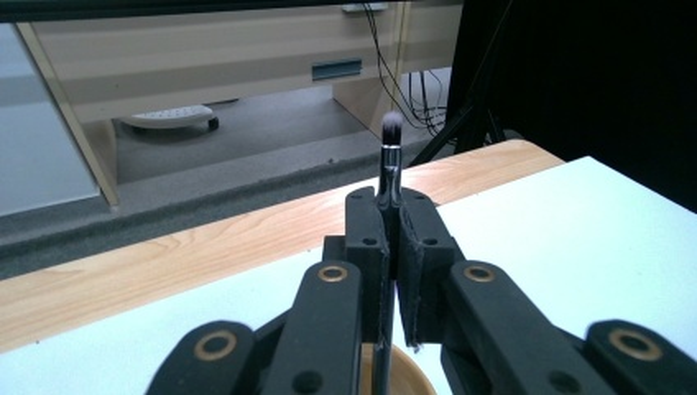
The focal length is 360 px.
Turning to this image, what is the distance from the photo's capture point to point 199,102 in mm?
1244

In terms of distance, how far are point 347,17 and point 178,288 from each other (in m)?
1.232

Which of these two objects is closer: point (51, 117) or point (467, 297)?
point (467, 297)

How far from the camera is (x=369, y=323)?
0.272 feet

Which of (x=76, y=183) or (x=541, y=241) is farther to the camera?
(x=76, y=183)

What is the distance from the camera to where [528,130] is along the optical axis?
4.572ft

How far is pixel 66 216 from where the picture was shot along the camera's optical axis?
1226 millimetres

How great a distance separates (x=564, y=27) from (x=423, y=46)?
52.6cm

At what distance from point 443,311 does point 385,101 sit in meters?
1.575

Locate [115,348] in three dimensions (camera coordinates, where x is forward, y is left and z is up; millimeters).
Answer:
(244, 161, -104)

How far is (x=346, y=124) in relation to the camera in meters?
1.838

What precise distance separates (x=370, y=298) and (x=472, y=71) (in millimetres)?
1400

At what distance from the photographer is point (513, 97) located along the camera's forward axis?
1.418m

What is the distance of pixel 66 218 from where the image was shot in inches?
48.28

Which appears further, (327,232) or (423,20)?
(423,20)

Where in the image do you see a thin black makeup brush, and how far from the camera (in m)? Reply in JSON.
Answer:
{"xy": [390, 157], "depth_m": 0.098}

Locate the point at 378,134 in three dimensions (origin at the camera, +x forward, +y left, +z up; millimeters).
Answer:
(1723, -144, 305)

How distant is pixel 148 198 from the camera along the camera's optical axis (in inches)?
52.62
